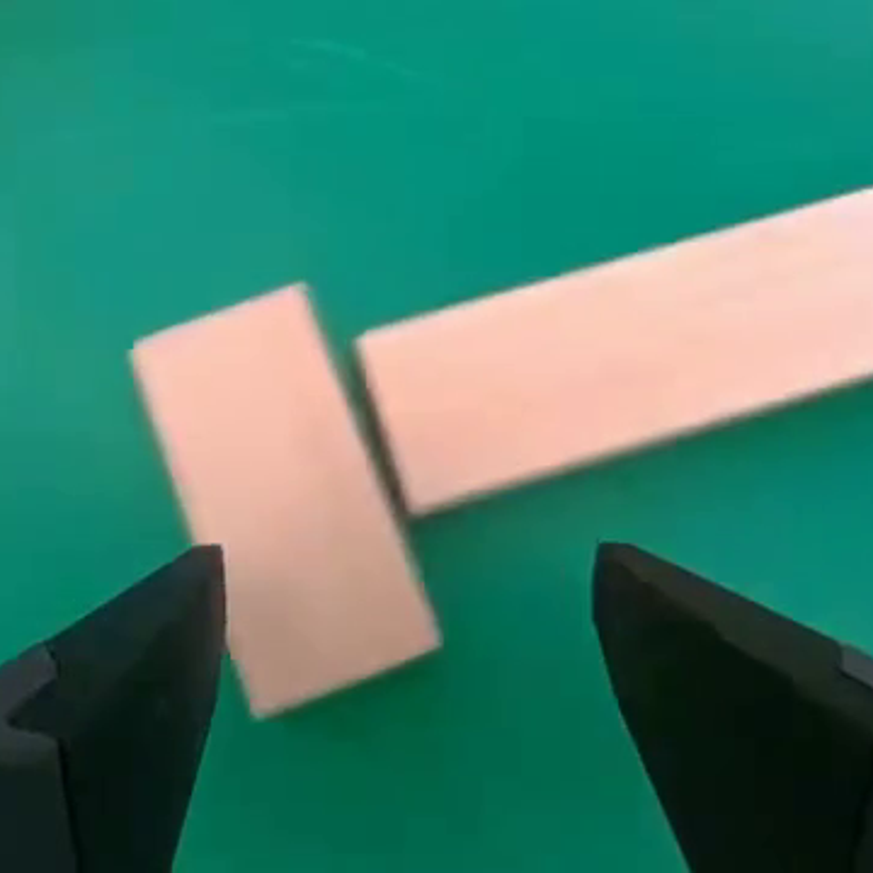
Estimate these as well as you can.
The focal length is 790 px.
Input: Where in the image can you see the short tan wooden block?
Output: (282, 495)
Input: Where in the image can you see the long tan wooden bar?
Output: (726, 326)
